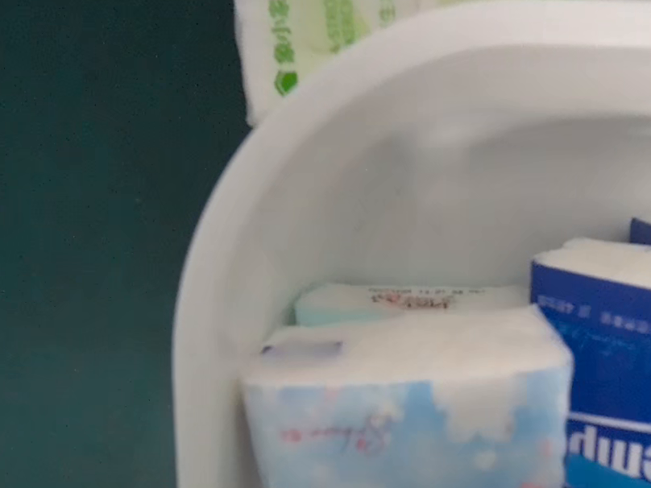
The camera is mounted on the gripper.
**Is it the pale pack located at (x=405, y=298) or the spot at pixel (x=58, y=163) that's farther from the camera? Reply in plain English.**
Of the pale pack located at (x=405, y=298) and the spot at pixel (x=58, y=163), the more distant from the viewpoint is the spot at pixel (x=58, y=163).

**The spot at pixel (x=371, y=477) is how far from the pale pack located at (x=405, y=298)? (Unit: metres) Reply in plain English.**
The real-world distance between the pale pack located at (x=405, y=298) and the spot at pixel (x=371, y=477) is approximately 0.04m.

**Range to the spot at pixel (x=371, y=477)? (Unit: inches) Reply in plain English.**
From the lens, the spot at pixel (x=371, y=477) is about 3in away.

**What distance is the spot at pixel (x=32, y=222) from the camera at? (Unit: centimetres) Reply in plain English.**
The spot at pixel (x=32, y=222) sits 15cm from the camera.

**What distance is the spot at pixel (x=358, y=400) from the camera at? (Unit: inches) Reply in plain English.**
From the lens, the spot at pixel (x=358, y=400) is about 3in away.

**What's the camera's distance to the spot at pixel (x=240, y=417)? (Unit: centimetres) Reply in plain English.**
The spot at pixel (x=240, y=417) lies at roughly 9cm from the camera.

